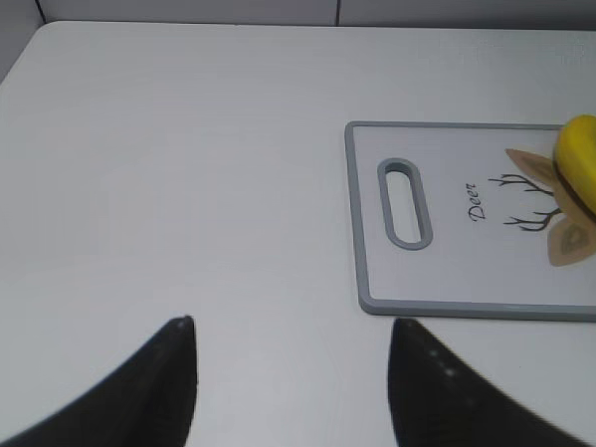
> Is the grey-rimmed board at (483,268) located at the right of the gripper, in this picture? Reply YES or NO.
YES
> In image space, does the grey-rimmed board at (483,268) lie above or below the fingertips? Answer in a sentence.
In the image, the grey-rimmed board at (483,268) is above the fingertips.
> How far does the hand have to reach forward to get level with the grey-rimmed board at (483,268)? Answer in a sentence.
Measured along the approach axis, the fingertips are short of the grey-rimmed board at (483,268) by 26.2 centimetres.
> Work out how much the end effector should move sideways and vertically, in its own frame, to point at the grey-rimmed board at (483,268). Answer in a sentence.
To line the gripper up with the grey-rimmed board at (483,268) in its own frame, it should move 15.9 centimetres to the right and 10.1 centimetres down.
